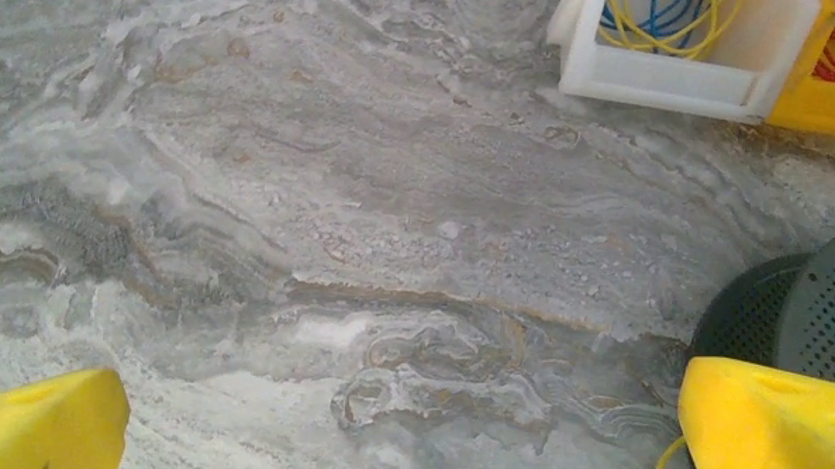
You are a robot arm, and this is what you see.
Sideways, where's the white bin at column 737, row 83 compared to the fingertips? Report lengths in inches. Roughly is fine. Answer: Right 7in.
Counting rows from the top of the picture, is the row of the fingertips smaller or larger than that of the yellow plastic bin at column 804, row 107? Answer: Larger.
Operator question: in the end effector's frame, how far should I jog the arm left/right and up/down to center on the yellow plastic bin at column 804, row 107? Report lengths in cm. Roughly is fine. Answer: Right 23cm, then down 2cm.
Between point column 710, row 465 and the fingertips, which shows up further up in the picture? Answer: The fingertips.
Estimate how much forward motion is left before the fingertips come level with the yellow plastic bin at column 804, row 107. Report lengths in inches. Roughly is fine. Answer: 9in.
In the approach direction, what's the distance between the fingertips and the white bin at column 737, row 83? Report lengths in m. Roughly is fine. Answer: 0.23m.
